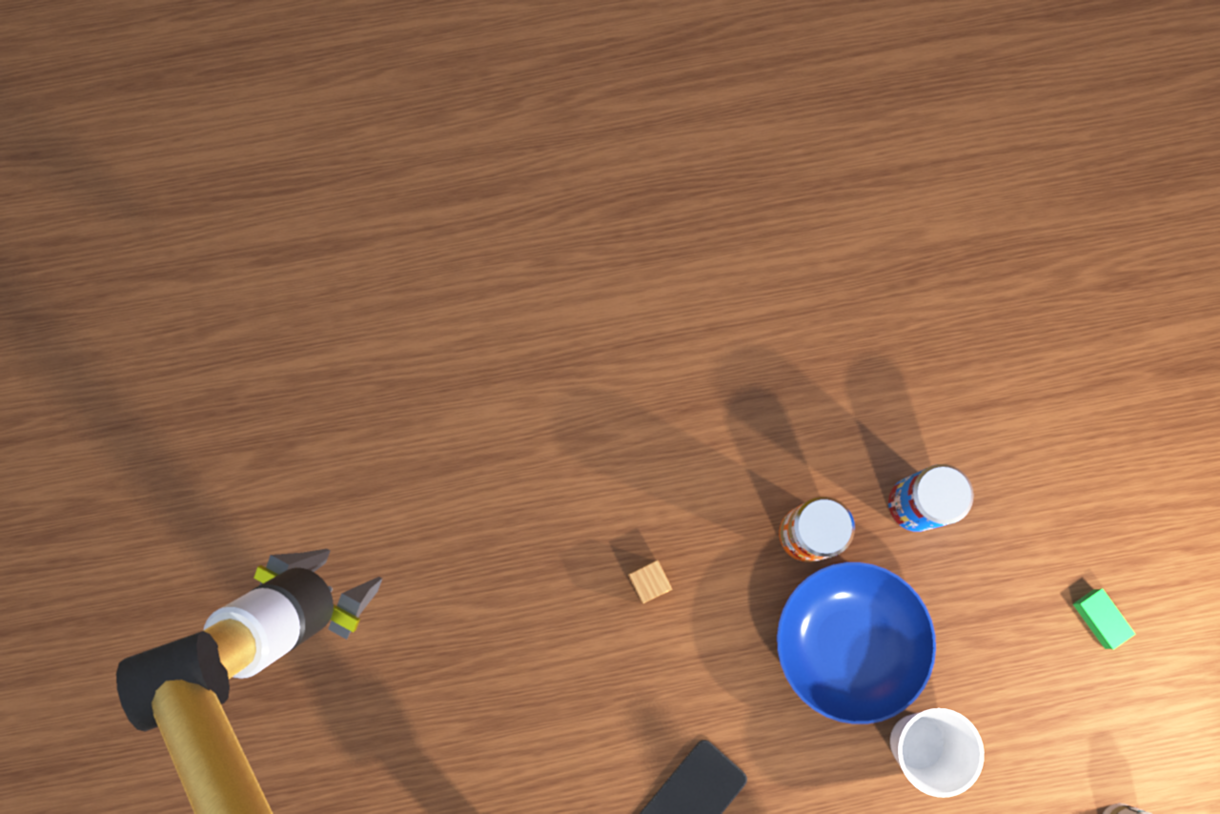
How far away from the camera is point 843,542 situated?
1.23 m

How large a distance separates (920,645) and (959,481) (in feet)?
0.67

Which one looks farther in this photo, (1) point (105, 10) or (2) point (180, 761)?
(1) point (105, 10)

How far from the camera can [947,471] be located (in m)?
1.24

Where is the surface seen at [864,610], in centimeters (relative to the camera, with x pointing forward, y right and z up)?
(132.9, 29.8, -23.9)

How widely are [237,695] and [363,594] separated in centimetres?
45.5

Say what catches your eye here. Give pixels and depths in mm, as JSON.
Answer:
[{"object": "cup", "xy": [938, 751], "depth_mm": 1300}]

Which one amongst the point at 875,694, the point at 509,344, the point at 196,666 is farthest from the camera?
the point at 509,344

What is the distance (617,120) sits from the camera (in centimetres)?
144.5

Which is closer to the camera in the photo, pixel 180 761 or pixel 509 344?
pixel 180 761

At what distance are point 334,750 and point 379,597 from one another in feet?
0.59

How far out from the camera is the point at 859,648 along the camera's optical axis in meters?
1.32

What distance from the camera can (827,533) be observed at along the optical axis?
122.8 cm

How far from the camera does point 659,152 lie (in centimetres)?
143.7

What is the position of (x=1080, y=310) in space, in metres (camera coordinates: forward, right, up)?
(1.399, 0.582, 0.120)

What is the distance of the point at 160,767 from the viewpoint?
4.272 ft

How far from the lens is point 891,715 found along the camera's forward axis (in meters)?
1.26

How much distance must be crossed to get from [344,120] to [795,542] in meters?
0.78
